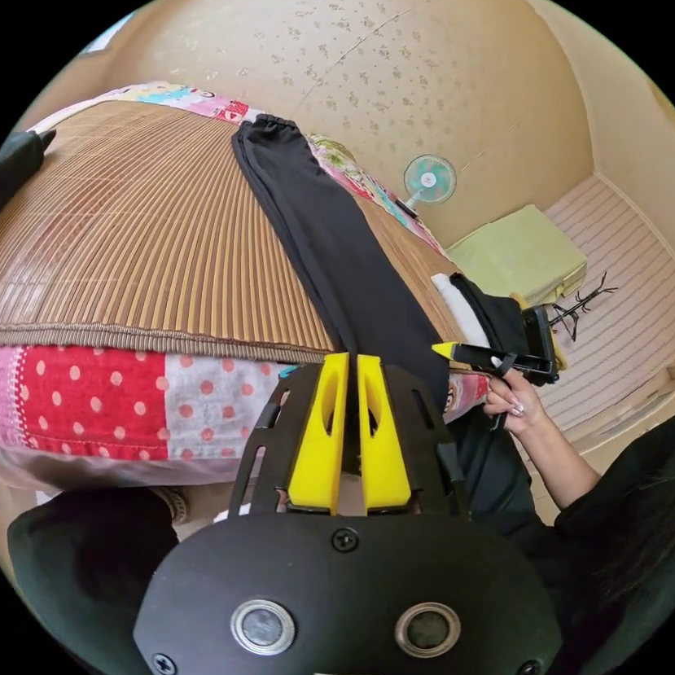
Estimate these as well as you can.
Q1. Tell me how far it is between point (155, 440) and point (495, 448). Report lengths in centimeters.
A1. ~61.0cm

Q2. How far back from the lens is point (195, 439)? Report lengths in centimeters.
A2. ~14.5cm

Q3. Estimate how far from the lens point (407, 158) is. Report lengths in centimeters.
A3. ~152.1cm

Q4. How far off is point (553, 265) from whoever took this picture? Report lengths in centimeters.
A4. ~165.4cm

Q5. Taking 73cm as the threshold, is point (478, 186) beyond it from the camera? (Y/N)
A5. Y

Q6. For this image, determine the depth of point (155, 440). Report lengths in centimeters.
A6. ~12.4cm

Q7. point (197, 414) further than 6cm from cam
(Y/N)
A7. Y

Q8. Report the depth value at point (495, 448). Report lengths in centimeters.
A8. ~41.6cm

